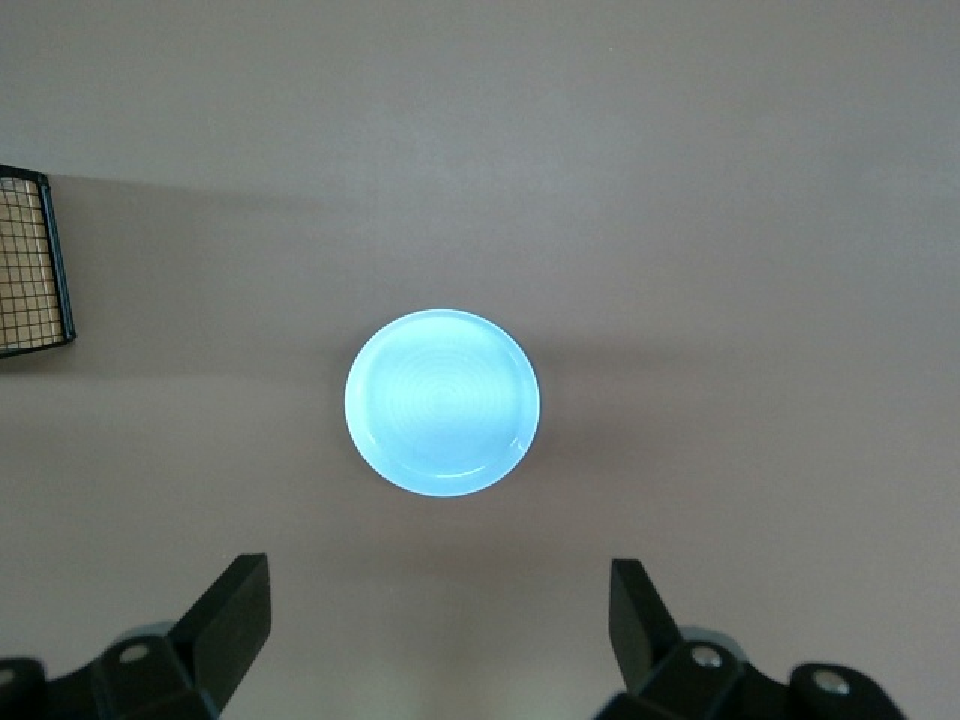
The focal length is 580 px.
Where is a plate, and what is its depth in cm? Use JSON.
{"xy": [441, 398], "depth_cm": 57.0}
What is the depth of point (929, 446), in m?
0.58
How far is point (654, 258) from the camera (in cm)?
54.4
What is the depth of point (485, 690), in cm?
63.3
